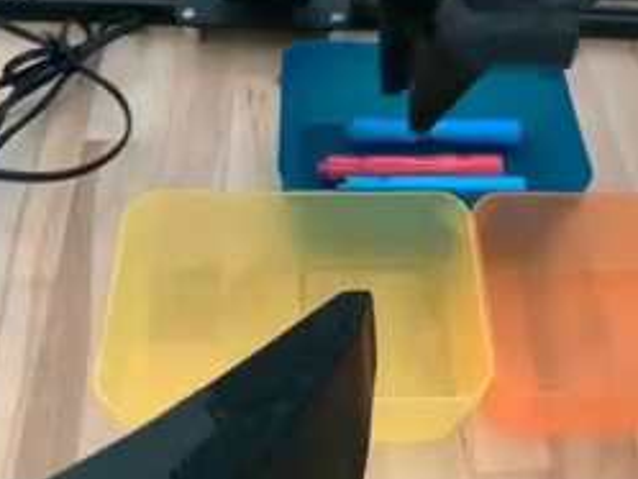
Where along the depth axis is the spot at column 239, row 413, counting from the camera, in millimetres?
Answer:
74 millimetres
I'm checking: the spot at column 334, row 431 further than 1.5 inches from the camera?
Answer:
yes
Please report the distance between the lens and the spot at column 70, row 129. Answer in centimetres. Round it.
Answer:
57 centimetres
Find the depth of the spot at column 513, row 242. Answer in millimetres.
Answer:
492 millimetres
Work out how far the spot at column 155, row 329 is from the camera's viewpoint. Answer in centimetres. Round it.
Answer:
49 centimetres
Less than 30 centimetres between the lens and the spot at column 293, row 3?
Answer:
no
